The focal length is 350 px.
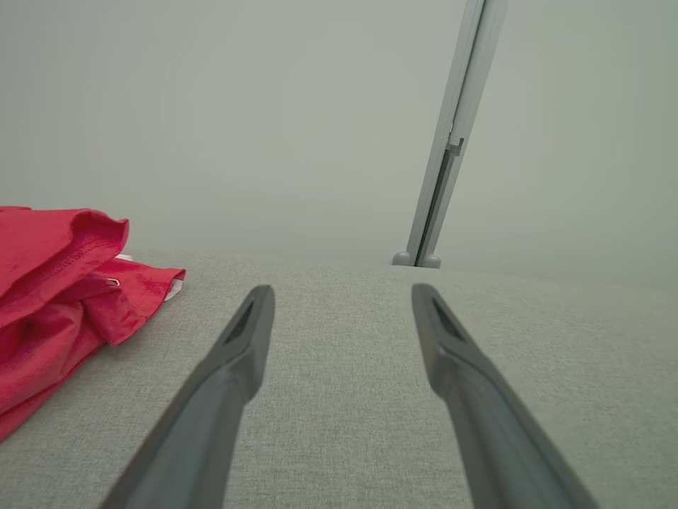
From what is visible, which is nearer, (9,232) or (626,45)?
(9,232)

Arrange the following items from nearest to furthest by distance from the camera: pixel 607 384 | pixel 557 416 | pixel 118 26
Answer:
pixel 557 416
pixel 607 384
pixel 118 26

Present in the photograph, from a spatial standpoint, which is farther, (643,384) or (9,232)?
(643,384)

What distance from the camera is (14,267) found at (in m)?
0.199

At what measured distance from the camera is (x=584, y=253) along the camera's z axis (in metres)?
0.831

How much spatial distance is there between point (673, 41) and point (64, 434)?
40.99 inches

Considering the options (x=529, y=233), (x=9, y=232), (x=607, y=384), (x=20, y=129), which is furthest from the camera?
(x=529, y=233)

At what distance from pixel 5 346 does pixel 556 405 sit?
1.260 ft

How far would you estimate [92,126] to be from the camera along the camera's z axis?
2.166ft

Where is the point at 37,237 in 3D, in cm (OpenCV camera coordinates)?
(-18.0, -1.0, 20.7)

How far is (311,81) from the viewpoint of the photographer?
2.112ft

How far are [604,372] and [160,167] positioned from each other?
0.773 m

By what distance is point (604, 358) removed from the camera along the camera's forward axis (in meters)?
0.320

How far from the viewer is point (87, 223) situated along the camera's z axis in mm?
216

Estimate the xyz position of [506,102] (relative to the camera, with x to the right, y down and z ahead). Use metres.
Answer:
(0.325, -0.296, 0.670)

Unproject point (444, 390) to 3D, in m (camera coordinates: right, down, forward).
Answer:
(0.024, 0.031, 0.077)

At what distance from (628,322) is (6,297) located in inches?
22.84

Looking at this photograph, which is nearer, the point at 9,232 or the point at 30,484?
the point at 30,484

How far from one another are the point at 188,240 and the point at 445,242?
58.3 cm

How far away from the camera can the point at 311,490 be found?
0.188 metres

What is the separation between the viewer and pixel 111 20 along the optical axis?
1.922 ft

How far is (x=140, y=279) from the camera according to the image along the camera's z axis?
1.048 ft

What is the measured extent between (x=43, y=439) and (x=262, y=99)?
23.73 inches
